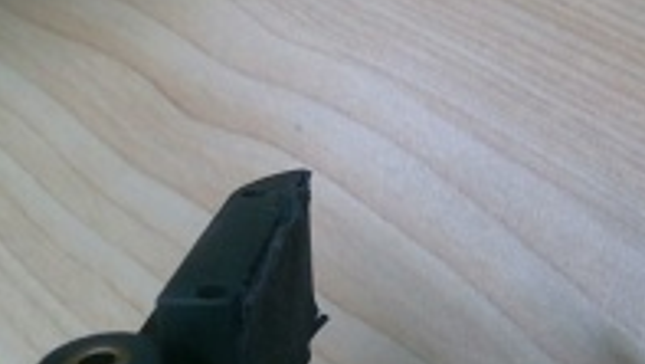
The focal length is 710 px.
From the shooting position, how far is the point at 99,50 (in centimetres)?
17.2

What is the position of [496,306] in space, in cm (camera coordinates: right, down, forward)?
(3.0, 2.2, 12.1)

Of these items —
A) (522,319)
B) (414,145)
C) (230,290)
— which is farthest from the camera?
(414,145)

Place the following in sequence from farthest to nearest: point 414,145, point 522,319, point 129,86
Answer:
point 129,86 → point 414,145 → point 522,319

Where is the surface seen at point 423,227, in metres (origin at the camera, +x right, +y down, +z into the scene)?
(0.019, 0.008, 0.131)

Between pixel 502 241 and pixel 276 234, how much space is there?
0.062m

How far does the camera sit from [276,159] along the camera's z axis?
0.478ft

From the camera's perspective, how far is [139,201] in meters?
0.147

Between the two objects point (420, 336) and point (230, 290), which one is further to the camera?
point (420, 336)

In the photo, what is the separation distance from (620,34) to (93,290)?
11.8cm

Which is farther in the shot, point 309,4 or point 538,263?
point 309,4

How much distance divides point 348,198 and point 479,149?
0.090 feet

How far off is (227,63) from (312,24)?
2.1 centimetres

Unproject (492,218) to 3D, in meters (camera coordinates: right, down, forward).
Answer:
(0.032, 0.007, 0.129)

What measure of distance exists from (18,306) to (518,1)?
4.70 inches

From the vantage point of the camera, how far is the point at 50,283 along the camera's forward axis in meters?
0.141

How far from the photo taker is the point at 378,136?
144 millimetres

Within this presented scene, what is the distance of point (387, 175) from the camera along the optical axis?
13.9 cm

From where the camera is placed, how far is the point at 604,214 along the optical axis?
0.125m

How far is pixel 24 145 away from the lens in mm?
160

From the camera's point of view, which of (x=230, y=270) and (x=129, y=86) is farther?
(x=129, y=86)

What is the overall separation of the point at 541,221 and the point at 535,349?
24 millimetres

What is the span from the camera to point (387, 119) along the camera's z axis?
0.146m
